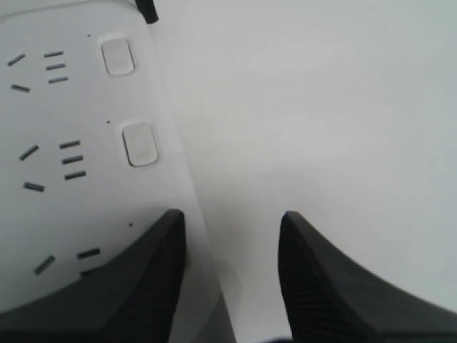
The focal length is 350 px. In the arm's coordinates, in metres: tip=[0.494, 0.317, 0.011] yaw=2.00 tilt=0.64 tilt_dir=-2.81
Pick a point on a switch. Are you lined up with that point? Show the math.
Switch: pixel (138, 136)
Spot straight below the gripper: (223, 256)
Error right in the picture ~ -0.036 m
Error up in the picture ~ 0.045 m
Picture right, in the arm's axes = (cos(yaw), sin(yaw)) = (cos(2.00), sin(2.00)) = (-0.416, 0.909)
Picture up, in the arm's axes = (-sin(yaw), cos(yaw)) = (-0.909, -0.416)
Move = error right * picture right + error up * picture up = -0.036 * (-0.416, 0.909) + 0.045 * (-0.909, -0.416) = (-0.026, -0.051) m
Target = tip + move = (0.494, 0.317) + (-0.026, -0.051) = (0.468, 0.266) m
Length of the move = sqrt((-0.026)**2 + (-0.051)**2) = 0.057 m
Lined up (within 0.02 m)? 0.057 >= 0.02, so no
